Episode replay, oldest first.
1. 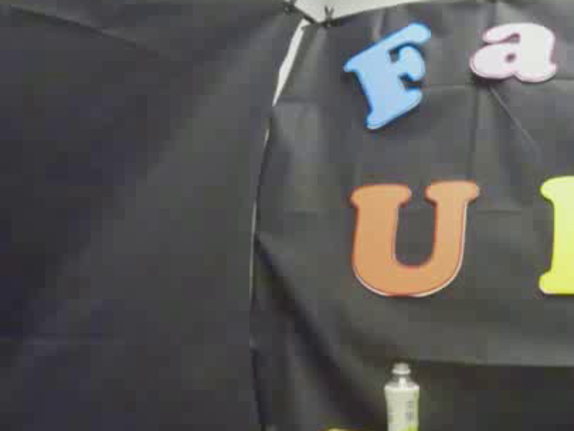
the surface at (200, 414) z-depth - 960 mm
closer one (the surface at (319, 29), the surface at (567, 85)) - the surface at (567, 85)
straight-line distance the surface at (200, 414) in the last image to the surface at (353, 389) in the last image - 381 mm
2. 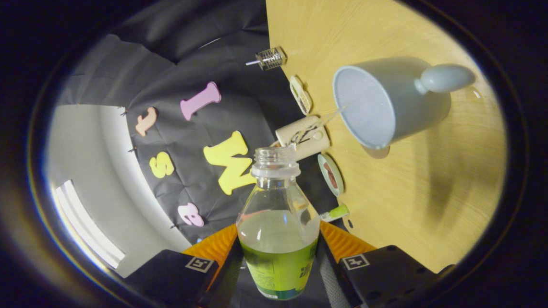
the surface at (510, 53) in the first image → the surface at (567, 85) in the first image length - 201 mm
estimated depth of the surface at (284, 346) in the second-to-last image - 1100 mm
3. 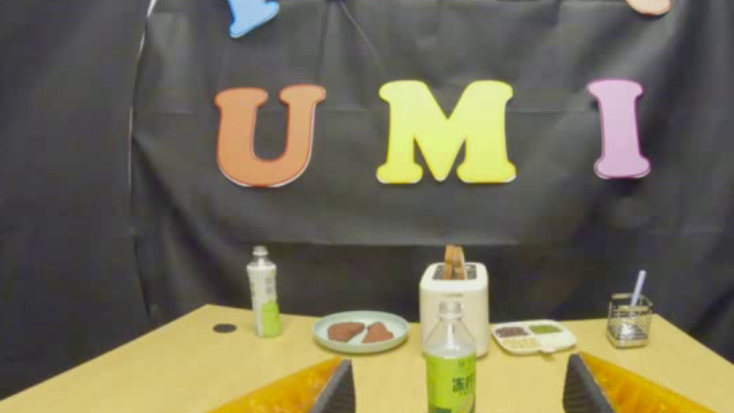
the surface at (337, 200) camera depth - 1076 mm
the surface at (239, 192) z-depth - 1117 mm
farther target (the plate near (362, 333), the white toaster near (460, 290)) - the plate
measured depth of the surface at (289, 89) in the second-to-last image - 723 mm
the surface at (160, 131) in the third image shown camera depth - 1108 mm
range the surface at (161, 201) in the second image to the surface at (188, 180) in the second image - 504 mm
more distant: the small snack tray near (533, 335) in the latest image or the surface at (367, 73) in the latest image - the surface at (367, 73) in the latest image
